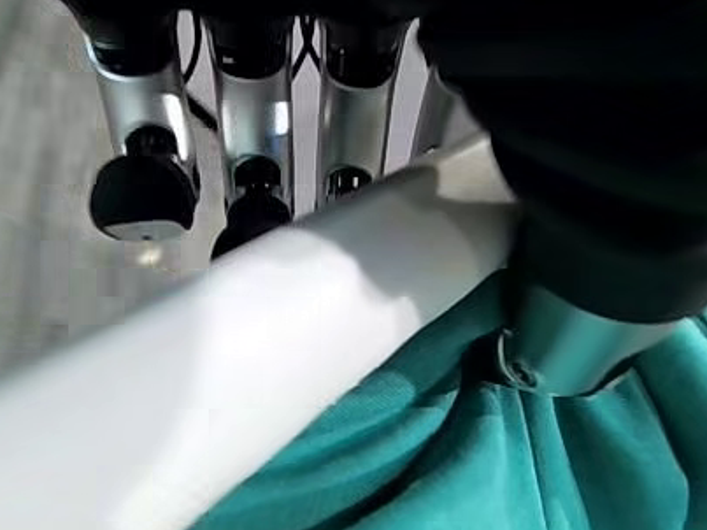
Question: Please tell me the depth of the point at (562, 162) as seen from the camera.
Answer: About 6.6 centimeters from the camera.

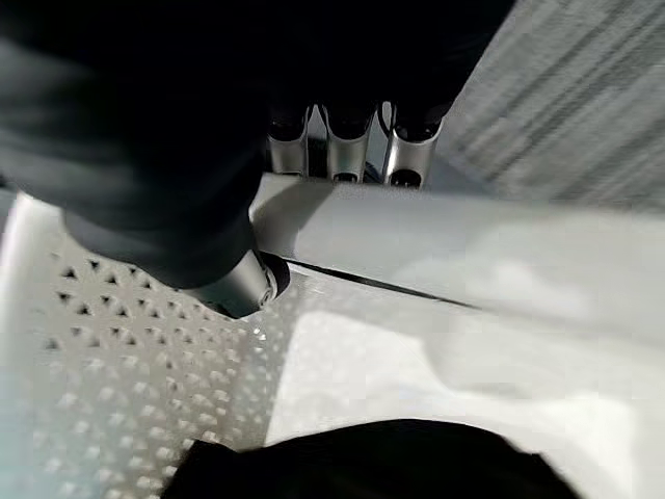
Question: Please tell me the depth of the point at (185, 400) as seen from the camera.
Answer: About 18.2 centimeters from the camera.

